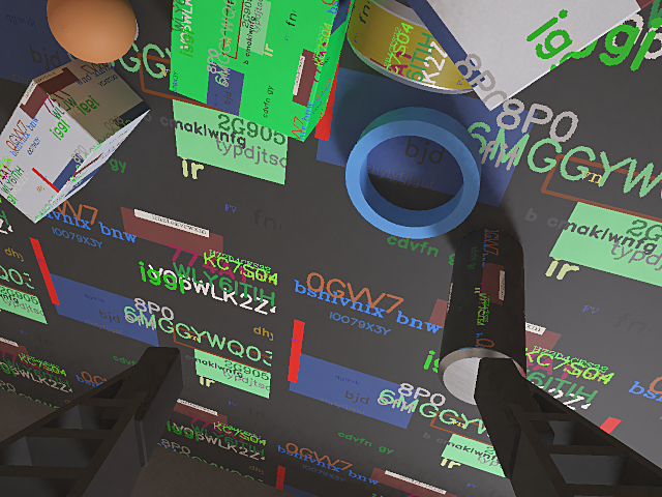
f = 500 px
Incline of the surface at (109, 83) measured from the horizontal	90°
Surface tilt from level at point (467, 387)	0°
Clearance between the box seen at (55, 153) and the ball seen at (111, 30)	15 mm
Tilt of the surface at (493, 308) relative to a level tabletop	90°
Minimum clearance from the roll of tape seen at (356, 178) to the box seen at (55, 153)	176 mm
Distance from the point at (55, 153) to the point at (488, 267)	336 mm
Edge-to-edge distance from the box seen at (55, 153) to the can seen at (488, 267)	278 mm
